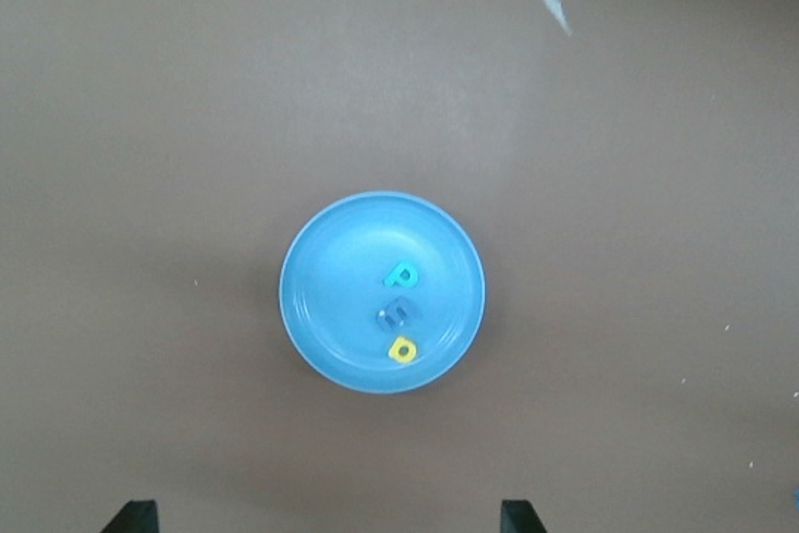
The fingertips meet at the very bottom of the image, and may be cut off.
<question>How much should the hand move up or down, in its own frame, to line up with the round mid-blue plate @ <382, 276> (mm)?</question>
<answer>44 mm up</answer>
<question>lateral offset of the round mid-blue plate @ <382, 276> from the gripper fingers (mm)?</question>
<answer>23 mm right</answer>
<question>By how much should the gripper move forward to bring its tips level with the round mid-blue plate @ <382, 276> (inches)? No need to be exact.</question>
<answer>About 16 in</answer>
